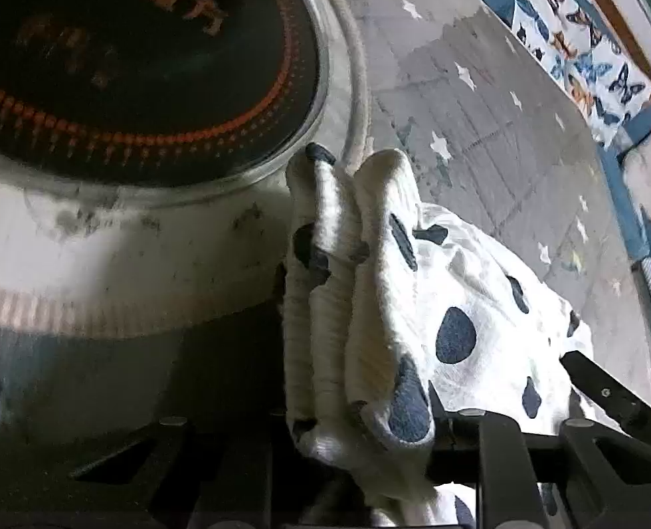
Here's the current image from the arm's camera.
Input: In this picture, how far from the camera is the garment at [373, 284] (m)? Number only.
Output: 0.12
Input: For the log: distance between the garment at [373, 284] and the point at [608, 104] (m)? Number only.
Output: 2.61
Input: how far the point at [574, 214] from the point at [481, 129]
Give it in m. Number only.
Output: 0.16
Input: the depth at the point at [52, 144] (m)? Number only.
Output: 0.14
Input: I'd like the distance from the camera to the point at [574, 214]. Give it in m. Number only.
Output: 0.45
